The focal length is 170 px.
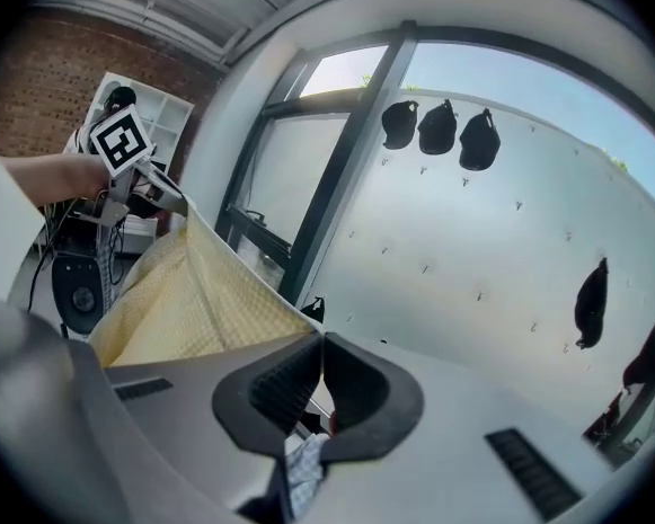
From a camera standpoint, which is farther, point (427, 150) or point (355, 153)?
point (355, 153)

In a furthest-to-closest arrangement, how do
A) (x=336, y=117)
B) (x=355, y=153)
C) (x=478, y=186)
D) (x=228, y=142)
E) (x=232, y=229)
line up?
1. (x=232, y=229)
2. (x=228, y=142)
3. (x=336, y=117)
4. (x=355, y=153)
5. (x=478, y=186)

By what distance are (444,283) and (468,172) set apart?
375 mm

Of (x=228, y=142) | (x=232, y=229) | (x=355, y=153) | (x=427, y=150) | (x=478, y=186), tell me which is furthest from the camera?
(x=232, y=229)

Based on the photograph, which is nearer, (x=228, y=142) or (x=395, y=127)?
(x=395, y=127)

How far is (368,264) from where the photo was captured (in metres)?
0.63

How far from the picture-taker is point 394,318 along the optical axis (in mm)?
567

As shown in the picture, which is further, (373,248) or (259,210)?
(259,210)

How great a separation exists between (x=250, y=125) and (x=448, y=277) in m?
1.51

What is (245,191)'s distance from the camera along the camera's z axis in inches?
43.08

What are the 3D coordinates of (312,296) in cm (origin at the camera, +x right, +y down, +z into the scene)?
(-6.6, 15.8, 75.7)

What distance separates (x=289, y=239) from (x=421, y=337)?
682 mm

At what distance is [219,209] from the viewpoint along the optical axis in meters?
1.15

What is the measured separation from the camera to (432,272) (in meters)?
0.50

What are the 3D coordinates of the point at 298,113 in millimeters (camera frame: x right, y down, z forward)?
(-176, -898, 810)

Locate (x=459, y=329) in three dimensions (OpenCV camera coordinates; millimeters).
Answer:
(417, 219, 445)

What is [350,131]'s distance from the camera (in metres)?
0.56

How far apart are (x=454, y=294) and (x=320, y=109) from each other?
3.422ft

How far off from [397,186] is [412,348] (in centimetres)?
58.2

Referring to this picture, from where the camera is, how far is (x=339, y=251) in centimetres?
69.6

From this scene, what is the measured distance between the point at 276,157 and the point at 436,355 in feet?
4.10

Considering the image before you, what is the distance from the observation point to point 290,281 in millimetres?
702

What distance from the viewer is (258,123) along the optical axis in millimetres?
975
